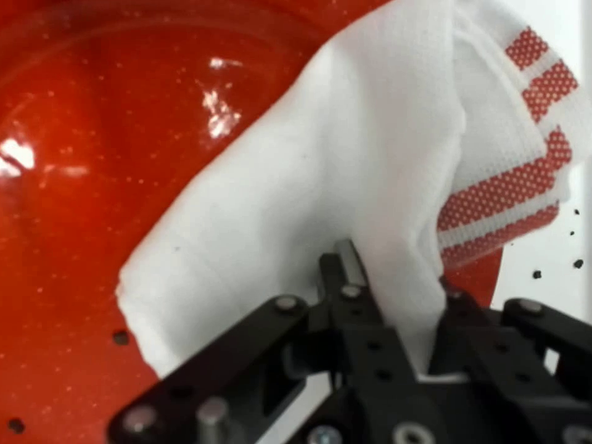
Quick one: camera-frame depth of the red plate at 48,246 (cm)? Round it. 15 centimetres.
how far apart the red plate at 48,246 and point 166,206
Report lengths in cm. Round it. 4 centimetres.
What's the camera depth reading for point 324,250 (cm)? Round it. 16 centimetres.
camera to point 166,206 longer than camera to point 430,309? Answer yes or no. Yes.
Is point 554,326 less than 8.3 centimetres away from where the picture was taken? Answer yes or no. No.
